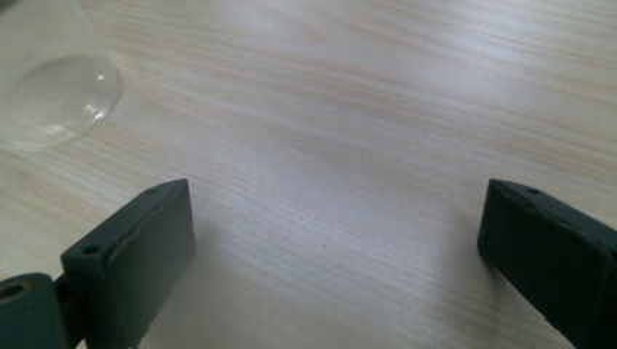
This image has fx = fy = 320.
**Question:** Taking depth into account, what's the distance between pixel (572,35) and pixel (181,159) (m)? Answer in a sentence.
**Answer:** The distance from pixel (572,35) to pixel (181,159) is 0.197 m.

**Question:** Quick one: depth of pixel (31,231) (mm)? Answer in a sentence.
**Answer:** The estimated depth of pixel (31,231) from the camera is 118 mm.

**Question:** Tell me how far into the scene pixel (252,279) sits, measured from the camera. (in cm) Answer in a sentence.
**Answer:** Pixel (252,279) sits 10.8 cm from the camera.

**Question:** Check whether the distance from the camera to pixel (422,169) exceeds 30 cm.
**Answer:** No.

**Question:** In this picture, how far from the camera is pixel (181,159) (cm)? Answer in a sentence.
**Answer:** The z-distance from the camera to pixel (181,159) is 13.0 cm.

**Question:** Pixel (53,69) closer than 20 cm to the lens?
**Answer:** Yes.

